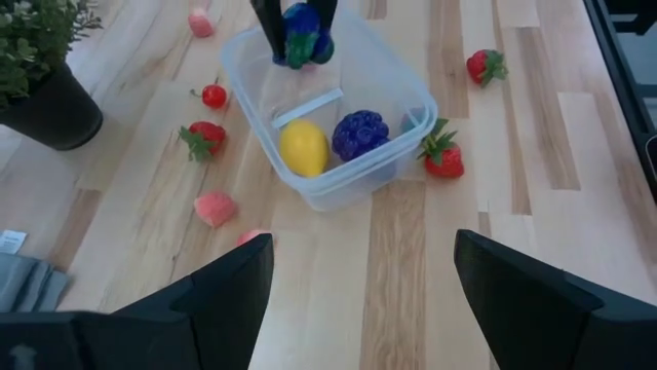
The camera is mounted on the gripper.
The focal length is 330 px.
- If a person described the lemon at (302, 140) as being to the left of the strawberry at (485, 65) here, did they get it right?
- yes
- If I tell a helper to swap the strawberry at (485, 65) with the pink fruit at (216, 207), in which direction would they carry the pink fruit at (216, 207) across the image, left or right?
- right
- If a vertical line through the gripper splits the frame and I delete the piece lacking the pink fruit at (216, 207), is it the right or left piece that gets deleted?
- right
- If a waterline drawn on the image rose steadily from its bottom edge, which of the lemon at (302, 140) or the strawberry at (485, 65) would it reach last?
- the strawberry
